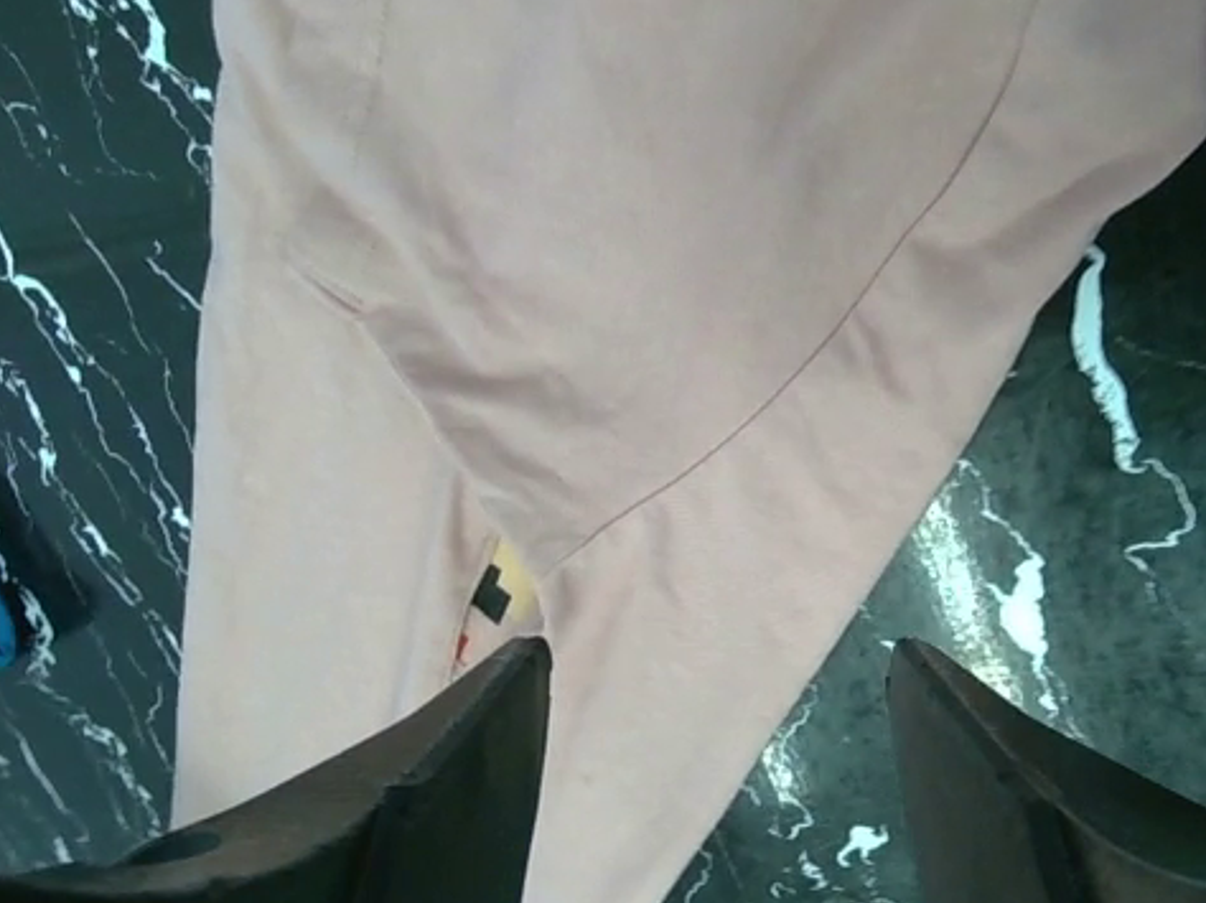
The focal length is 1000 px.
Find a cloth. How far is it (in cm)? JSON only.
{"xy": [647, 237], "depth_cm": 24.3}
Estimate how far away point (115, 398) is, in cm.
38.6
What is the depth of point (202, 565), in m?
0.390
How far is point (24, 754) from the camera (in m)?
0.558
